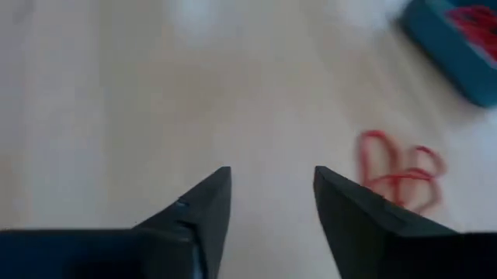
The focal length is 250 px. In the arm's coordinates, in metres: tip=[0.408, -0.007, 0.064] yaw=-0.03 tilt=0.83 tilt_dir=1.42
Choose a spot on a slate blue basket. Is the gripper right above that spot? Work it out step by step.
Slate blue basket: at (464, 62)
Spot straight below the gripper: (247, 214)
Gap right in the picture ~ 0.203 m
Gap up in the picture ~ 0.139 m
Picture right, in the arm's axes = (cos(yaw), sin(yaw)) = (cos(-0.03), sin(-0.03)) = (1.000, -0.030)
Picture up, in the arm's axes = (-sin(yaw), cos(yaw)) = (0.030, 1.000)
Move = gap right * picture right + gap up * picture up = 0.203 * (1.000, -0.030) + 0.139 * (0.030, 1.000) = (0.207, 0.133) m
Goal = tip + move = (0.408, -0.007) + (0.207, 0.133) = (0.615, 0.126) m
Length of the move = sqrt(0.207**2 + 0.133**2) = 0.246 m
Lined up (within 0.02 m)? 0.246 >= 0.02, so no
